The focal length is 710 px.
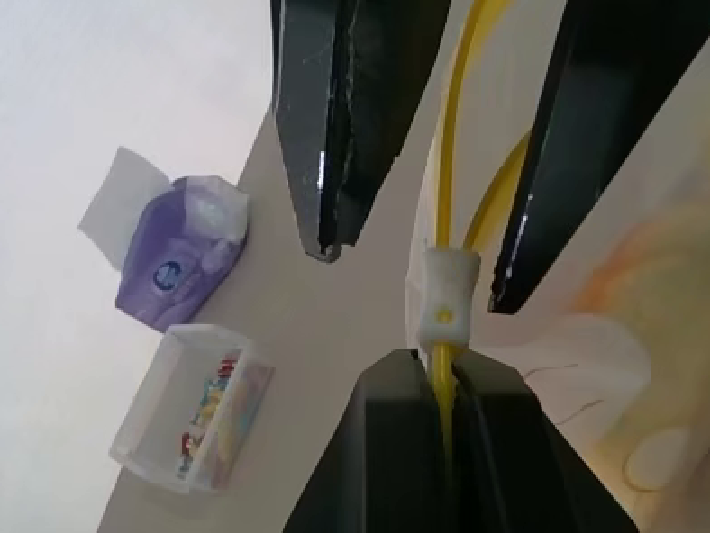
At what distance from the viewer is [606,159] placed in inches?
3.14

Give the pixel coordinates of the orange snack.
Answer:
(687,220)

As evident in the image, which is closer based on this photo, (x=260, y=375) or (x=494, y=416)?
(x=494, y=416)

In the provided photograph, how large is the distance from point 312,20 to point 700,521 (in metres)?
0.16

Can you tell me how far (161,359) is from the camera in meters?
0.51

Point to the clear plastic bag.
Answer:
(653, 382)

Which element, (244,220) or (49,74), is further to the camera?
(49,74)

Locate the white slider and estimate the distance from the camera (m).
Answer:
(444, 294), 0.089 m

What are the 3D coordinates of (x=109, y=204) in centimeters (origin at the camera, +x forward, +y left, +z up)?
(63.6, 21.7, 5.5)

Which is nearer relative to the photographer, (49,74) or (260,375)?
(260,375)

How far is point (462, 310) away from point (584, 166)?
0.02 m

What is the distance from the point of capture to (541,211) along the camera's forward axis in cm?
8.6

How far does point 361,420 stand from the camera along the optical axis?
0.240ft

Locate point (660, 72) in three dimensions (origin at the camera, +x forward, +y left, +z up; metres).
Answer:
(0.073, -0.031, 0.020)

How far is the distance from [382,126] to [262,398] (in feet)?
1.25

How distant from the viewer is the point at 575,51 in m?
0.07

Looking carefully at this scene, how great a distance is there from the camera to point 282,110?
0.09 meters

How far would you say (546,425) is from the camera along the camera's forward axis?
2.83 inches

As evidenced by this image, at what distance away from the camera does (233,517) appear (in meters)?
0.40

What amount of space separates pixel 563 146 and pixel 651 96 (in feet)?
0.03
